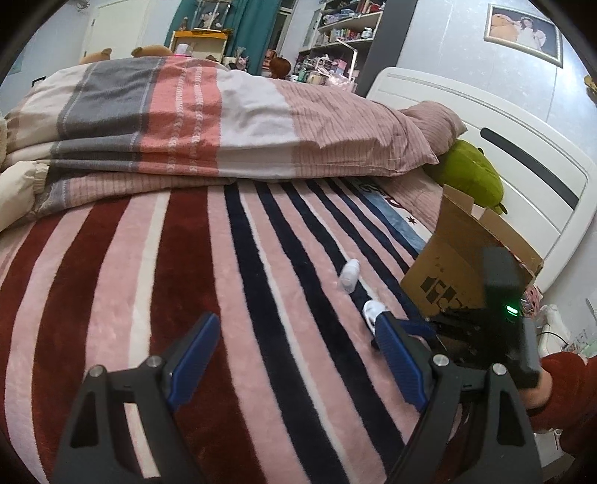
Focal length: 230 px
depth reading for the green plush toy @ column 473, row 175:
585 mm.
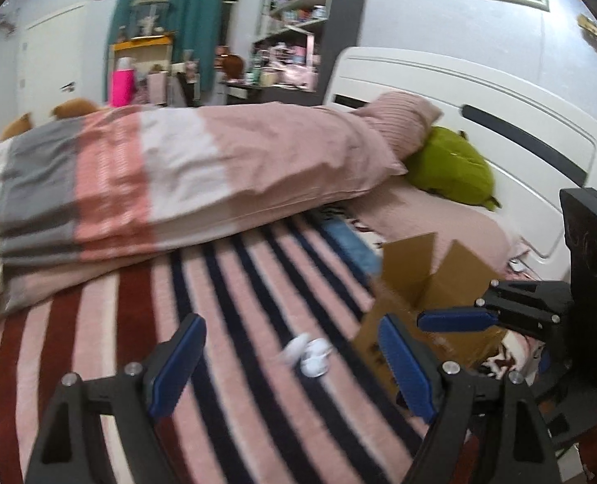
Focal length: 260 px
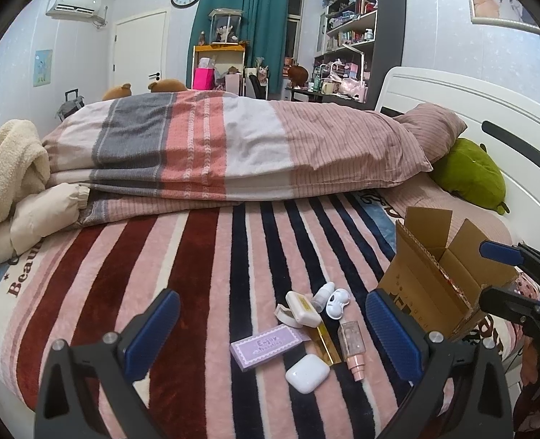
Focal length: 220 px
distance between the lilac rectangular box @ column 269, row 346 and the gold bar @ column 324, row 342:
83 mm.
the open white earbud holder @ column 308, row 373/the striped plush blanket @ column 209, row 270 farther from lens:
The striped plush blanket.
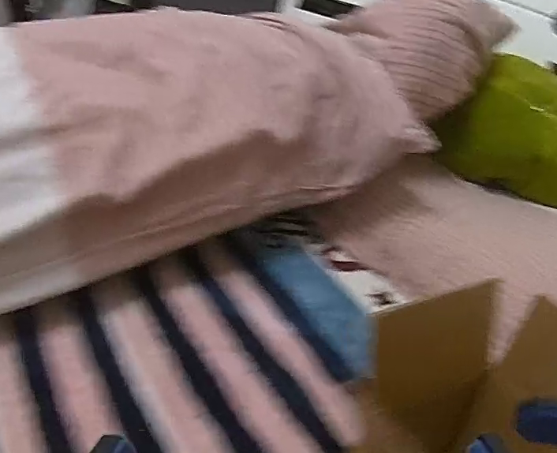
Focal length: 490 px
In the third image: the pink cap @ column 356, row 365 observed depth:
232 mm.
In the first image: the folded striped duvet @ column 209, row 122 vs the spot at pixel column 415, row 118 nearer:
The folded striped duvet @ column 209, row 122.
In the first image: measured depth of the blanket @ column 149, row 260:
245 mm.
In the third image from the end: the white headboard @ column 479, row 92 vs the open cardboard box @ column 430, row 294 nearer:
The open cardboard box.
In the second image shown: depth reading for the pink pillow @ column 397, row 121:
601 mm.
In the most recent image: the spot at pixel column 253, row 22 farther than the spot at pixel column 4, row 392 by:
249 mm.
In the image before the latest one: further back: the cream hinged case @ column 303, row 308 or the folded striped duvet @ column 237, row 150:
The folded striped duvet.
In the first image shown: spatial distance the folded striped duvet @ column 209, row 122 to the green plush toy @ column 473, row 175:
813 mm.
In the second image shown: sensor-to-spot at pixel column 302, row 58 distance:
1612 mm.
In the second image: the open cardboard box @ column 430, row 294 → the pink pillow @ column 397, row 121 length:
476 mm.
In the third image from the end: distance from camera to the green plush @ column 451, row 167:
639 mm.
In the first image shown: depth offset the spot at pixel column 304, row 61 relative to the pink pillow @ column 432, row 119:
1287 mm.
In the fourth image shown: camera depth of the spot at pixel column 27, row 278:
417 mm.
